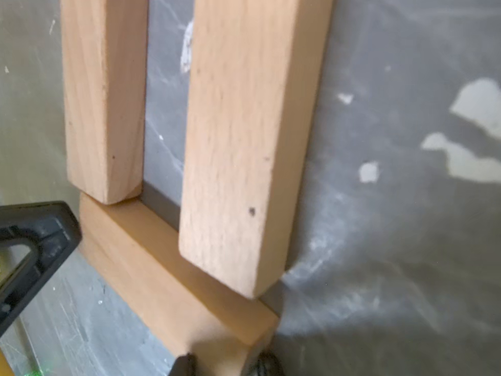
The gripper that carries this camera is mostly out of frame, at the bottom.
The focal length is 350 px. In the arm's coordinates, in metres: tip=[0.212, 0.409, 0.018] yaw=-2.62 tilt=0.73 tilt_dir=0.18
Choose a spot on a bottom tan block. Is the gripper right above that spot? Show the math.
Bottom tan block: at (203, 321)
Spot straight below the gripper: (220, 373)
Error right in the picture: about -0.002 m
Error up in the picture: about 0.017 m
Picture right, in the arm's axes = (cos(yaw), sin(yaw)) = (cos(-2.62), sin(-2.62)) = (-0.867, -0.498)
Picture up, in the arm's axes = (-sin(yaw), cos(yaw)) = (0.498, -0.867)
Move = error right * picture right + error up * picture up = -0.002 * (-0.867, -0.498) + 0.017 * (0.498, -0.867) = (0.010, -0.014) m
Target = tip + move = (0.212, 0.409) + (0.010, -0.014) = (0.222, 0.395) m
Length of the move = sqrt(0.010^2 + (-0.014)^2) = 0.017 m
Lined up (within 0.02 m)? 0.017 < 0.02, so yes
